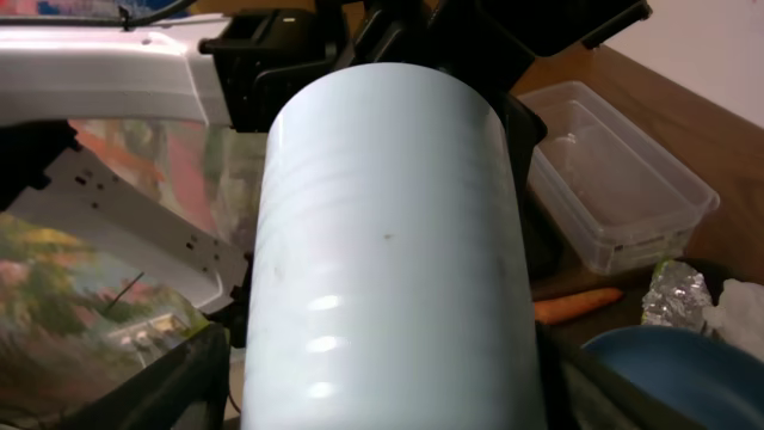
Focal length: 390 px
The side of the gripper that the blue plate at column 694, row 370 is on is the right.
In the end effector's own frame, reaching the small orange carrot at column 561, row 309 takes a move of 8.2 inches right, 8.5 inches down and 11.3 inches forward.
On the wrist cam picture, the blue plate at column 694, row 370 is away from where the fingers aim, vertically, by 8.7 inches down.
